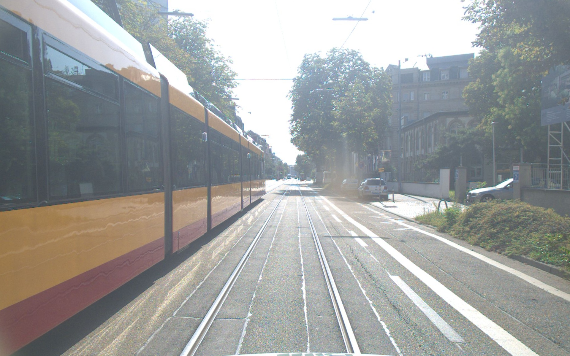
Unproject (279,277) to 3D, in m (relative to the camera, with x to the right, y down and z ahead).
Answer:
(-0.15, 1.47, 7.19)

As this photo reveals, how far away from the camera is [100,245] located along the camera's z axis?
4.57m

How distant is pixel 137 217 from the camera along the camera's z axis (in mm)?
5703

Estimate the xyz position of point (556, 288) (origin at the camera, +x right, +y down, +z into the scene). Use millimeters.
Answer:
(3975, 1606, 7143)

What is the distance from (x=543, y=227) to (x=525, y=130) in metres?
28.2

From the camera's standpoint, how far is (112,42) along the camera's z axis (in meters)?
5.10

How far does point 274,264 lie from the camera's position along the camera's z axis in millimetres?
8229

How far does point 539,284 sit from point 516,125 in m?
26.8

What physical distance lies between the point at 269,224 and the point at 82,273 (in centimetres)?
1049

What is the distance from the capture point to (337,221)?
16.4 metres

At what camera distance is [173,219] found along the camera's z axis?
24.3 feet

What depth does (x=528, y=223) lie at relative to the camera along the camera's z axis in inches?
431

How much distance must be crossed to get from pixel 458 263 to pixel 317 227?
5868 mm

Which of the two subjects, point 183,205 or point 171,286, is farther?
point 183,205

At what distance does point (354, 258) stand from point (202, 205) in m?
3.19

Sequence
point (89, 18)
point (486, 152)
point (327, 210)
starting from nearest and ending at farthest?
point (89, 18), point (327, 210), point (486, 152)

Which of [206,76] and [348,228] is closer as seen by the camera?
[348,228]

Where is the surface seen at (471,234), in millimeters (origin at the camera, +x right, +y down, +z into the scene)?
(4754, 1484, 12552)

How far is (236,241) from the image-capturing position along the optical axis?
1099 centimetres

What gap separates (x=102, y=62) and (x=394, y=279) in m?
4.90

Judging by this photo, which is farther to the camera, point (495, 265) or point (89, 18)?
point (495, 265)

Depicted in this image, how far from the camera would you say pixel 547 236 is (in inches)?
378

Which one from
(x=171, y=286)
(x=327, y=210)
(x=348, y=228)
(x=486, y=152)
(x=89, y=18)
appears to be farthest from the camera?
(x=486, y=152)
